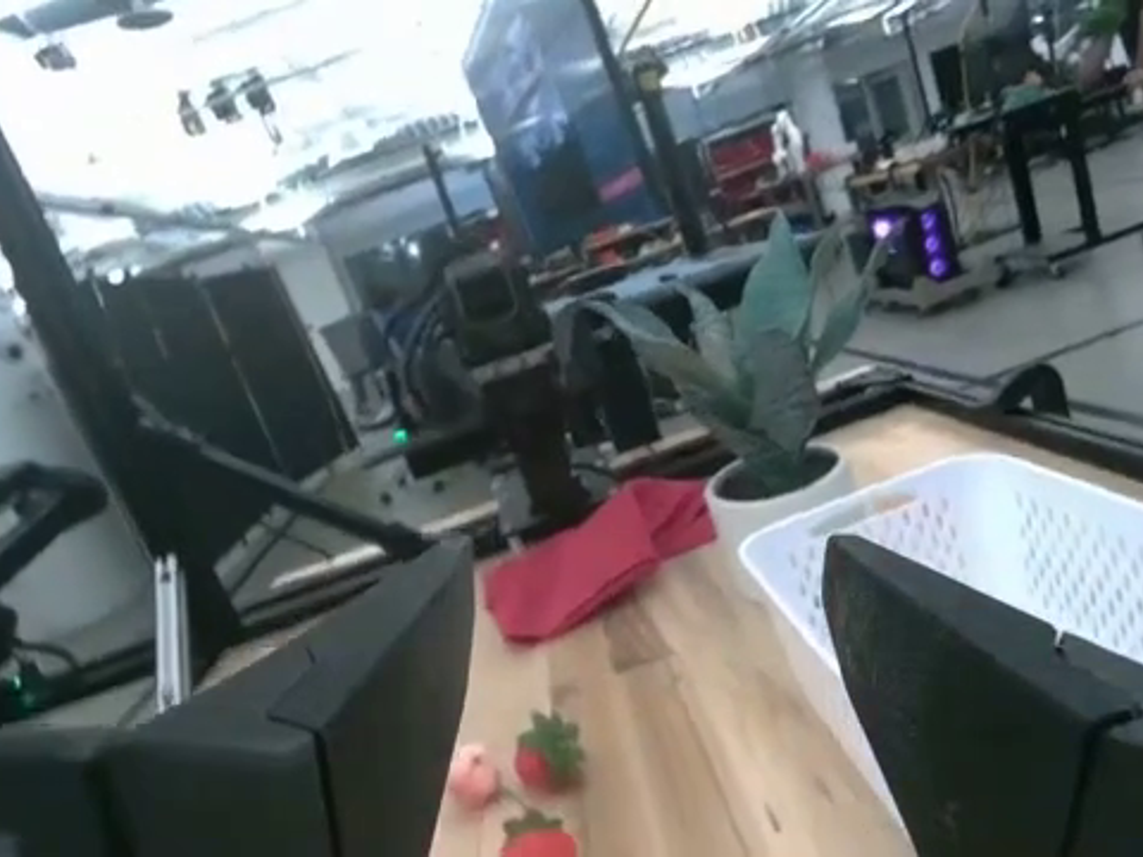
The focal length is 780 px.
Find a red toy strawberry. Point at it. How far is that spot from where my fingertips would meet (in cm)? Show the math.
Where the fingertips would meet: pixel (651, 564), depth: about 10.9 cm
Red toy strawberry: pixel (551, 753), depth: about 40.0 cm
Forward = object depth - fingertip depth = 40.0 - 10.9 = 29.1 cm
Right of the fingertips: about -2.4 cm
Down from the fingertips: about 14.8 cm
Total distance = sqrt(forward^2 + right^2 + down^2) = sqrt(29.1^2 + (-2.4)^2 + 14.8^2) = 32.7 cm
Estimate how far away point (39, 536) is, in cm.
81.9
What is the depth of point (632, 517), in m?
0.635
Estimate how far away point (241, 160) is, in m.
4.237
